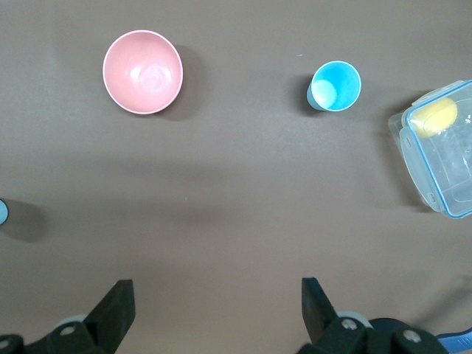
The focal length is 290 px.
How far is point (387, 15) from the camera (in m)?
0.50
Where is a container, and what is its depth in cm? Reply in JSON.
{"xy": [442, 147], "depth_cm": 46.9}
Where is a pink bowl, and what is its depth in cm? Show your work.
Pixel: (141, 71)
Opposite edges: (142, 30), (142, 113)
Span in the image = 113 − 30 = 83 px
Real span ≈ 13.3 cm
Distance = focal length × real span ÷ span in the image = 290 × 13.3 ÷ 83 = 46.5 cm
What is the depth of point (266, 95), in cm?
51.9
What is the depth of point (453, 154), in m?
0.47
